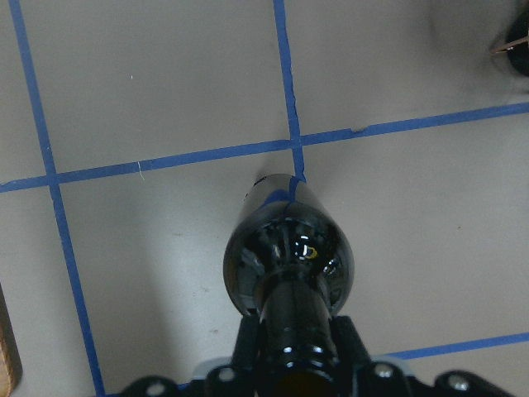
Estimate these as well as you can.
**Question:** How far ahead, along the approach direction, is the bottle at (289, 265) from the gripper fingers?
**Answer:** 2.1 cm.

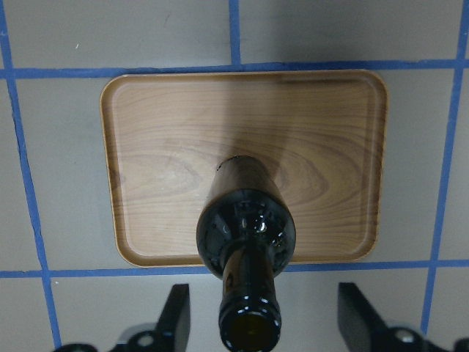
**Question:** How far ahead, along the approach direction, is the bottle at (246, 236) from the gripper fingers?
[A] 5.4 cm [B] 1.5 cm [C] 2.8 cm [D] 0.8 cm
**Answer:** A

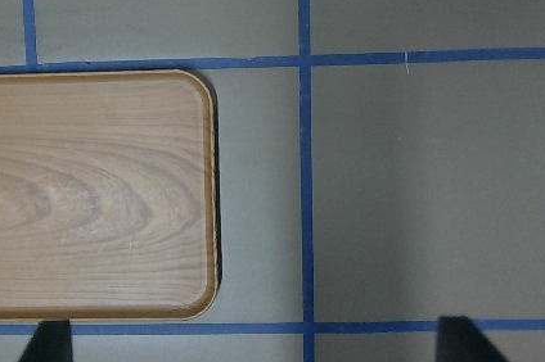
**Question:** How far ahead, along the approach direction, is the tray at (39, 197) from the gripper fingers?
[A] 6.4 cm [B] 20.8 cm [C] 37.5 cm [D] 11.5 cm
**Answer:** C

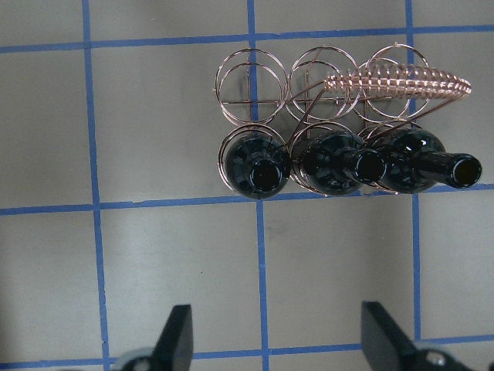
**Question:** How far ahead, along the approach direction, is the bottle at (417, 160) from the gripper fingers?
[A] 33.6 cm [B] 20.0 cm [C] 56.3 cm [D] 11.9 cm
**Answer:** B

